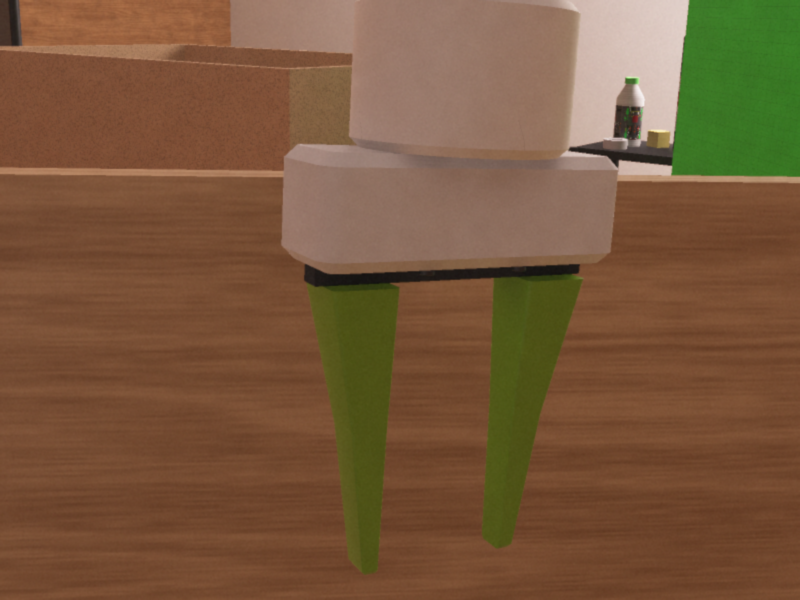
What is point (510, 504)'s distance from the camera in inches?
13.98

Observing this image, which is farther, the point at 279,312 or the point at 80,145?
the point at 80,145

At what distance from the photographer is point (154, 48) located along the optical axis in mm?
1150

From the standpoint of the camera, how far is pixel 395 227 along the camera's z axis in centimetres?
29.6

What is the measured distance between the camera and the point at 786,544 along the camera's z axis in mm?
570

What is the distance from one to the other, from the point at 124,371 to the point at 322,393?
0.099 meters

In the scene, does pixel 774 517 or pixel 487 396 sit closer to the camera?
pixel 487 396

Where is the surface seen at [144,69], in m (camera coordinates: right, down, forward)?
(-0.211, -0.190, 0.833)

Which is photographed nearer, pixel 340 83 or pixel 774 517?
pixel 774 517

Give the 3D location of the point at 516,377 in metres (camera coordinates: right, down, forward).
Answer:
(0.039, 0.026, 0.342)

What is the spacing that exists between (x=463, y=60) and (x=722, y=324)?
0.299 metres

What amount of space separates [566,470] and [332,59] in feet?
2.167

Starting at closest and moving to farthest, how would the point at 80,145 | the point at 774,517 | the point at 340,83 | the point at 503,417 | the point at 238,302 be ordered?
the point at 503,417 → the point at 238,302 → the point at 774,517 → the point at 340,83 → the point at 80,145

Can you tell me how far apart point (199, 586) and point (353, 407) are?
0.888 feet

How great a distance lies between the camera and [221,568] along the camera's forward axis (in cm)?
53.7

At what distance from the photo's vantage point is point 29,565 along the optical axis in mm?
525

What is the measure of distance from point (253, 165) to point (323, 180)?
519 mm

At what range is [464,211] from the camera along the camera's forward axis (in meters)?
0.306

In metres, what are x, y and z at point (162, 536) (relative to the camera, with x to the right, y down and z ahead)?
(-0.124, 0.124, 0.529)

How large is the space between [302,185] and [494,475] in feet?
0.422

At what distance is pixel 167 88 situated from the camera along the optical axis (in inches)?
32.43

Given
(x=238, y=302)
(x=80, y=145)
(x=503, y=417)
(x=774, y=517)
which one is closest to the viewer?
(x=503, y=417)

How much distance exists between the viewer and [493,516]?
35.9cm
